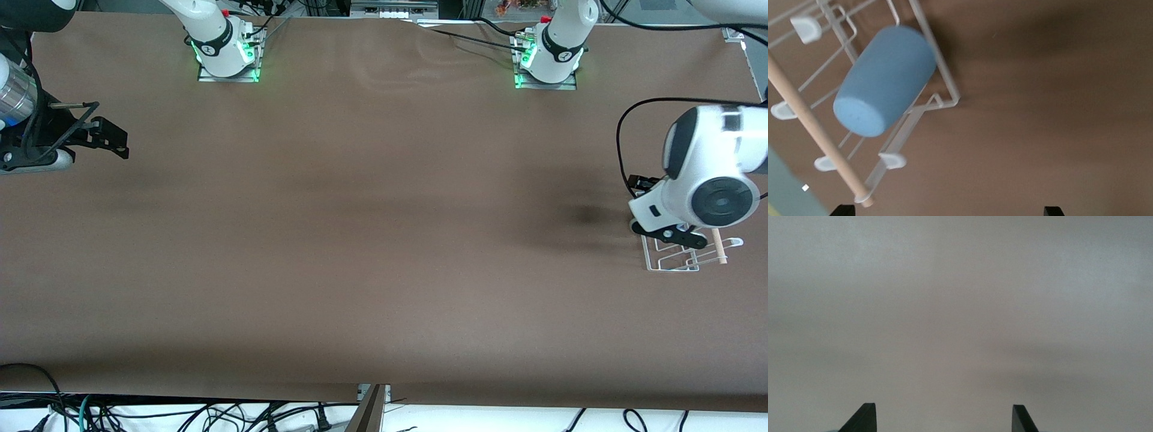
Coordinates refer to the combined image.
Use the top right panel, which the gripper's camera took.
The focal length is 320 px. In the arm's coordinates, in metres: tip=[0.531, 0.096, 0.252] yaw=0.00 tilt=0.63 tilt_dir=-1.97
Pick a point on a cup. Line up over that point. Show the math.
Cup: pixel (884, 92)
Going straight down, the gripper lands at: (1022, 10)
Error right in the picture ≈ -0.106 m
Error up in the picture ≈ -0.032 m
Picture right, in the arm's axes = (cos(yaw), sin(yaw)) = (cos(0.00), sin(0.00)) = (1.000, 0.000)
Picture up, in the arm's axes = (-sin(yaw), cos(yaw)) = (0.000, 1.000)
Move = error right * picture right + error up * picture up = -0.106 * (1.000, 0.000) + (-0.032) * (0.000, 1.000) = (-0.106, -0.032) m
New position = tip + move = (0.531, 0.096) + (-0.106, -0.032) = (0.425, 0.064) m
Length of the move = sqrt((-0.106)^2 + (-0.032)^2) = 0.111 m
Lined up before the move (within 0.02 m)? 0.111 >= 0.02, so no
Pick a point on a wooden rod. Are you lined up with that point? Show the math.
Wooden rod: pixel (788, 95)
Going straight down, the gripper lands at: (1022, 10)
Error right in the picture ≈ -0.182 m
Error up in the picture ≈ -0.023 m
Picture right, in the arm's axes = (cos(yaw), sin(yaw)) = (cos(0.00), sin(0.00)) = (1.000, 0.000)
Picture up, in the arm's axes = (-sin(yaw), cos(yaw)) = (0.000, 1.000)
Move = error right * picture right + error up * picture up = -0.182 * (1.000, 0.000) + (-0.023) * (0.000, 1.000) = (-0.182, -0.023) m
New position = tip + move = (0.531, 0.096) + (-0.182, -0.023) = (0.349, 0.073) m
Length of the move = sqrt((-0.182)^2 + (-0.023)^2) = 0.183 m
Lined up (within 0.02 m)? 0.183 >= 0.02, so no
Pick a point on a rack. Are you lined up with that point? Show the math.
Rack: pixel (921, 23)
Going straight down, the gripper lands at: (1022, 10)
Error right in the picture ≈ -0.124 m
Error up in the picture ≈ -0.027 m
Picture right, in the arm's axes = (cos(yaw), sin(yaw)) = (cos(0.00), sin(0.00)) = (1.000, 0.000)
Picture up, in the arm's axes = (-sin(yaw), cos(yaw)) = (0.000, 1.000)
Move = error right * picture right + error up * picture up = -0.124 * (1.000, 0.000) + (-0.027) * (0.000, 1.000) = (-0.124, -0.027) m
New position = tip + move = (0.531, 0.096) + (-0.124, -0.027) = (0.407, 0.069) m
Length of the move = sqrt((-0.124)^2 + (-0.027)^2) = 0.127 m
Lined up (within 0.02 m)? 0.127 >= 0.02, so no
